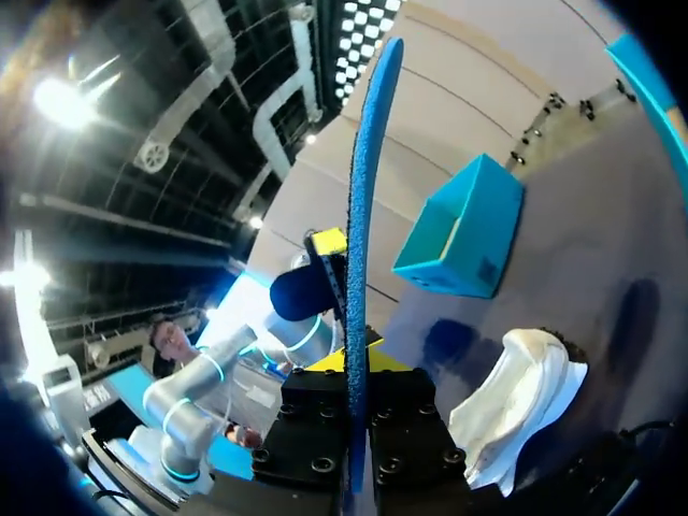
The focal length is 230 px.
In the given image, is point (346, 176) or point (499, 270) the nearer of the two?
point (499, 270)

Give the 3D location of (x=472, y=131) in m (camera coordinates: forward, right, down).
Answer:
(1.821, 1.154, -1.358)

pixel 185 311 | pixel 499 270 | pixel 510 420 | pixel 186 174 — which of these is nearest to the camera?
pixel 510 420

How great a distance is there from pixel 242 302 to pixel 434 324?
1737 mm

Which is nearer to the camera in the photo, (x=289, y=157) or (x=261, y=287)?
(x=261, y=287)

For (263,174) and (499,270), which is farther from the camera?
(263,174)

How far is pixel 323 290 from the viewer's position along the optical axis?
0.29 meters

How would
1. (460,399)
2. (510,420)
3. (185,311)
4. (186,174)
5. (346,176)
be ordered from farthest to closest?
(185,311) → (186,174) → (346,176) → (460,399) → (510,420)

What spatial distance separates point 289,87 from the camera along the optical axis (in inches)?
153.47

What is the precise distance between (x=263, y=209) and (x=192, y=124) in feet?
10.51

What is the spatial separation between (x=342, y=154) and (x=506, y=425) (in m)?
2.11

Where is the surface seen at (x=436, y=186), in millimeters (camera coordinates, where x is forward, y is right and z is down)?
(2018, 749, -755)

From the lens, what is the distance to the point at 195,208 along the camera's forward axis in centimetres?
394.3

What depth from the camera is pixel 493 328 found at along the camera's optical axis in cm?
34.8

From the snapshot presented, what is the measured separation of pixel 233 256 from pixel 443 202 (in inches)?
246.09

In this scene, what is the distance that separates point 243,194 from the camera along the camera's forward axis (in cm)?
514.1

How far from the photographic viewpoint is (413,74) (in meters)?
1.64

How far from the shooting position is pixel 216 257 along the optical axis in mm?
5354

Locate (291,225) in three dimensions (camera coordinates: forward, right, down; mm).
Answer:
(1925, -600, -346)

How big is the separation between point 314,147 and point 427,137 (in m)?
1.12

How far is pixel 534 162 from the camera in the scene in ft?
4.89

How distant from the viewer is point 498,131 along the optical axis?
1.74 metres

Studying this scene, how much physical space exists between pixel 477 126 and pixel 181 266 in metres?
6.27
